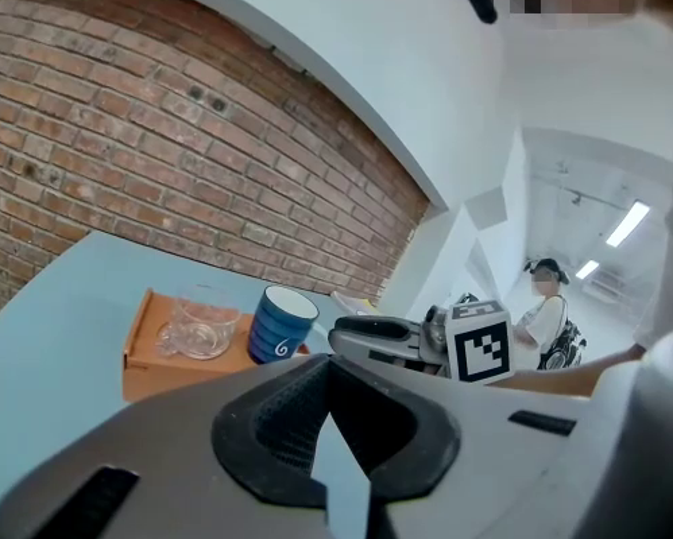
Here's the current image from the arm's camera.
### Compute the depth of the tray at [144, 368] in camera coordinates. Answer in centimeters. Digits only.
13.8

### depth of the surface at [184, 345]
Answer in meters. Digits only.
0.174

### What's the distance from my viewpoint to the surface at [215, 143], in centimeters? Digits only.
43.0

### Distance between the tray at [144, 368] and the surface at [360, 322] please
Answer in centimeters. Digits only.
24.5

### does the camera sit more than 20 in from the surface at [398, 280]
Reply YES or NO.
YES

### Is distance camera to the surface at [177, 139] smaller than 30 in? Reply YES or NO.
YES

